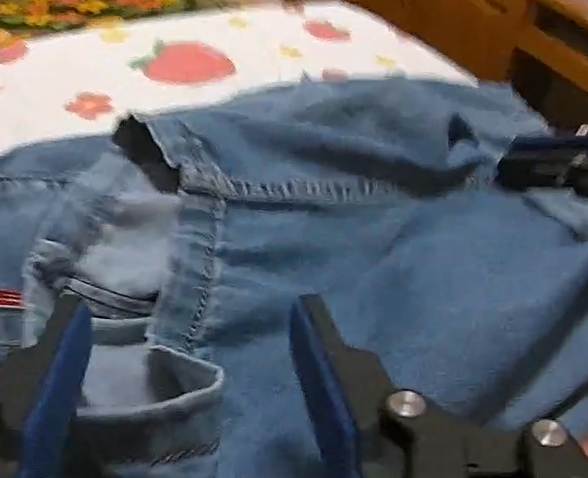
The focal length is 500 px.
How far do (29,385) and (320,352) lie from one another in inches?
2.14

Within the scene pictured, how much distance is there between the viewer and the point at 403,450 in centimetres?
7.5

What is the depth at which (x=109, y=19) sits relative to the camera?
1079 mm

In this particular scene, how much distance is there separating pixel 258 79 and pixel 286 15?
0.16m

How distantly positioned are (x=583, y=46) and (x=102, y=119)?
1.37m

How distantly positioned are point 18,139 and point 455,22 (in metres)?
1.46

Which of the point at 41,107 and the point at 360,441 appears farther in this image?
the point at 41,107

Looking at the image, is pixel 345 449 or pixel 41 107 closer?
pixel 345 449

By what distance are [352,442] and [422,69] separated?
454 millimetres

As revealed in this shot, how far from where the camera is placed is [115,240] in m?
0.17

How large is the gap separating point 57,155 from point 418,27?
155.3 centimetres

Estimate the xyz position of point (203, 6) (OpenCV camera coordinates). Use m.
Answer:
(-0.226, -0.616, 1.217)

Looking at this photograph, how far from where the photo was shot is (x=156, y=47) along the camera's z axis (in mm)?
399

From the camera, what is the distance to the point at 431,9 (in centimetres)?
145.2

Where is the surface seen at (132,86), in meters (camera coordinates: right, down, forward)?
(-0.119, -0.114, 0.347)

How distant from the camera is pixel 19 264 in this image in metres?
0.18

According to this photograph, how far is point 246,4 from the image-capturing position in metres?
1.28

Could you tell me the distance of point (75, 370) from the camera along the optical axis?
9.1cm

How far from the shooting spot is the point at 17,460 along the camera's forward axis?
6.2cm

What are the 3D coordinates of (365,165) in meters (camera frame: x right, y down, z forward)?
(0.033, -0.032, 0.223)
